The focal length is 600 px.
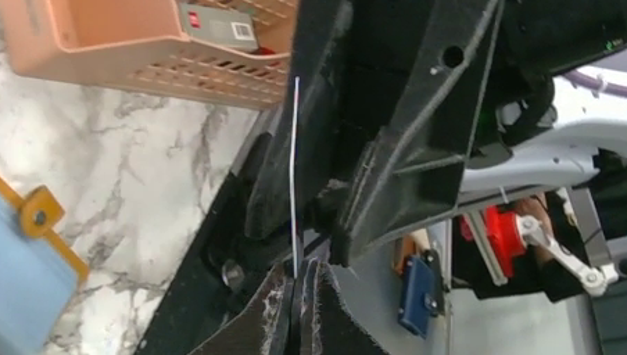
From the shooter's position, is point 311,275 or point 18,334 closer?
point 311,275

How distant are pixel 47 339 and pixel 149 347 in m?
0.092

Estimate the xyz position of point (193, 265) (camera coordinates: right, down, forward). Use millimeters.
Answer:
(-97, 72, 487)

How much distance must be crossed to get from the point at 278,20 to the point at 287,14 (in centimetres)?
1.1

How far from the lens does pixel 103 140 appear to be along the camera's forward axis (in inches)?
17.24

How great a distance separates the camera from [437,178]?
9.40 inches

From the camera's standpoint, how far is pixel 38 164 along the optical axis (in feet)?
1.249

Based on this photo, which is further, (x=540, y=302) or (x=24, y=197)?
(x=540, y=302)

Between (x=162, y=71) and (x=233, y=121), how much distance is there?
15.3 centimetres

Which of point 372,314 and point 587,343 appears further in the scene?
point 587,343

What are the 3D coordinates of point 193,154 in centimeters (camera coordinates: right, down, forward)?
(-10.5, -2.0, 53.0)

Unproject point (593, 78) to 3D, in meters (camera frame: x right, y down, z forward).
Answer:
(0.200, -0.071, 0.425)

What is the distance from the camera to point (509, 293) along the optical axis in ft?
5.282

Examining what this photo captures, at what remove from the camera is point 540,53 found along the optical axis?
0.965ft

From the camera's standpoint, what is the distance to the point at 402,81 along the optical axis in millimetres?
239

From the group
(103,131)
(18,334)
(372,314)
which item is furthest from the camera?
(372,314)

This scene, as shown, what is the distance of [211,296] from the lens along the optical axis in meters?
0.497

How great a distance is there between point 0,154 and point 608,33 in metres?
0.337

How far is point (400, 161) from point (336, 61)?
5.0 cm

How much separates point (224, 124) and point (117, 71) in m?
0.169

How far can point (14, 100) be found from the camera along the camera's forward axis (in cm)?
37.9

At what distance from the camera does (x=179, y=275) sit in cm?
47.0

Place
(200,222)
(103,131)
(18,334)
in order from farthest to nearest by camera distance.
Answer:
(200,222), (103,131), (18,334)
